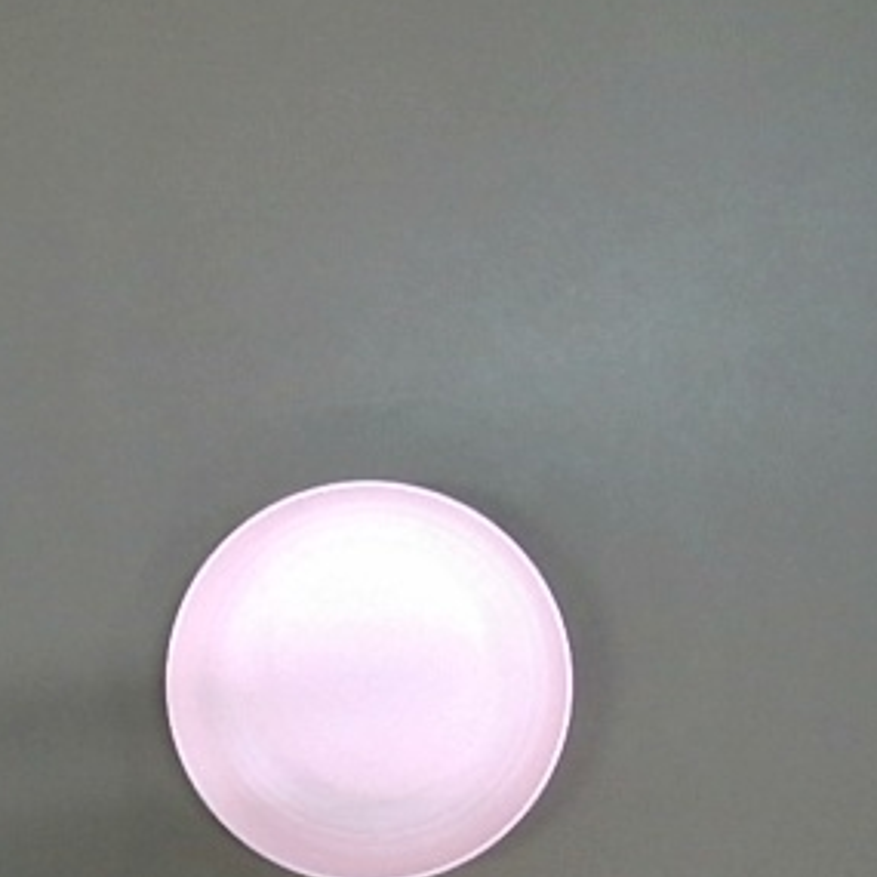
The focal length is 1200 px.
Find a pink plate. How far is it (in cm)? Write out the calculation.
Position in the image: (373, 672)
Opposite edges: (167, 683), (570, 683)
Span in the image = 570 - 167 = 403 px
Actual span ≈ 19.6 cm
Depth = focal length × actual span / span in the image = 1200 × 19.6 / 403 = 58.4 cm
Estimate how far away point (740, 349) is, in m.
0.59
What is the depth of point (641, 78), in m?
0.59
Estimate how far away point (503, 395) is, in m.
0.59
